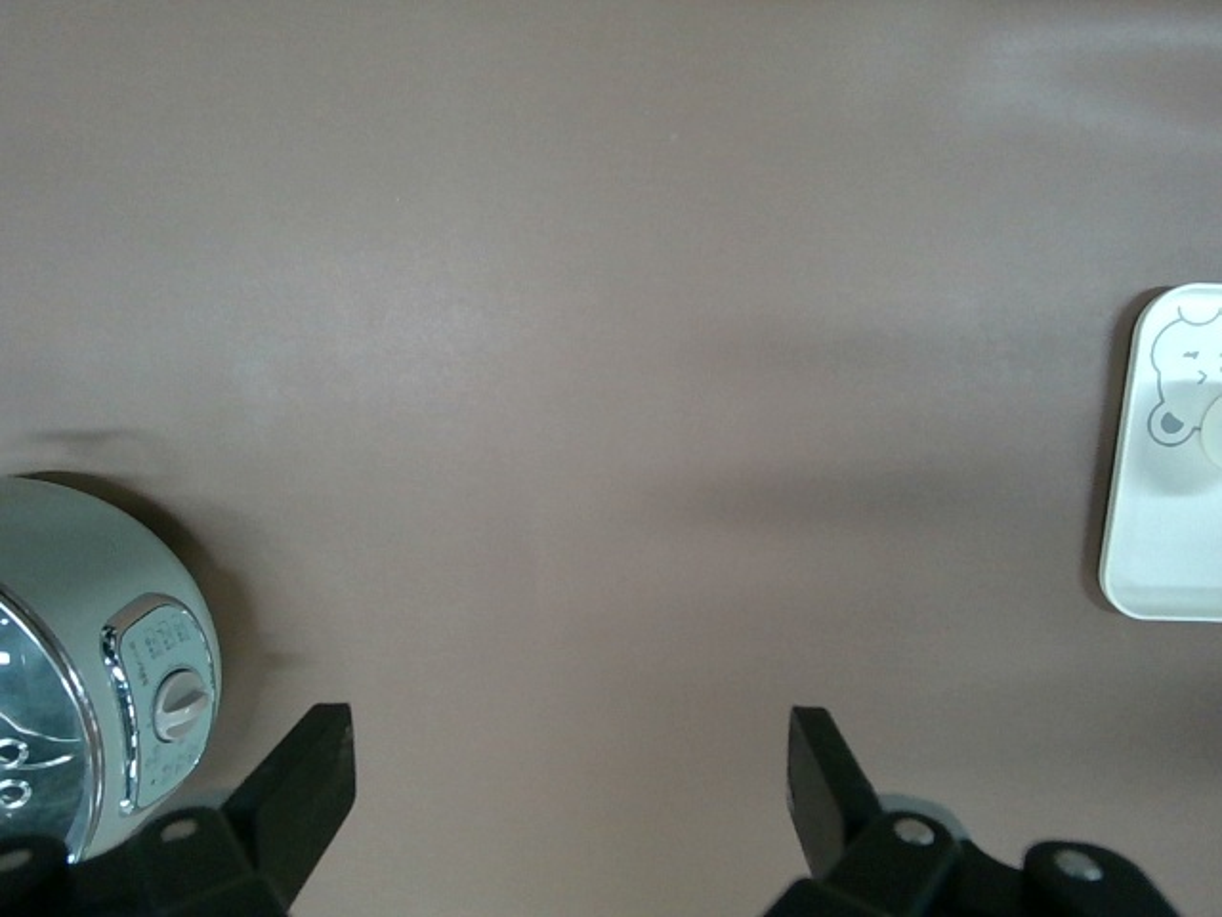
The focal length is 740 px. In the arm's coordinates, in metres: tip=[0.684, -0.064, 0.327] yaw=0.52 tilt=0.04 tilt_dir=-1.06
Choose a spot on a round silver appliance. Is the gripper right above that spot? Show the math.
Round silver appliance: at (96, 669)
Going straight down, the gripper lands at: (602, 497)
Gap right in the image ≈ -0.265 m
Gap up in the image ≈ -0.066 m
Image right, in the arm's axes = (cos(yaw), sin(yaw)) = (cos(0.52), sin(0.52)) = (0.868, 0.497)
Image up, in the arm's axes = (-sin(yaw), cos(yaw)) = (-0.497, 0.868)
Move = gap right × image right + gap up × image up = -0.265 × (0.868, 0.497) + (-0.066) × (-0.497, 0.868) = (-0.197, -0.189) m
Target = tip + move = (0.684, -0.064) + (-0.197, -0.189) = (0.487, -0.253) m
Length of the move = √((-0.197)² + (-0.189)²) = 0.273 m
Lined up (within 0.02 m)? 0.273 ≥ 0.02, so no
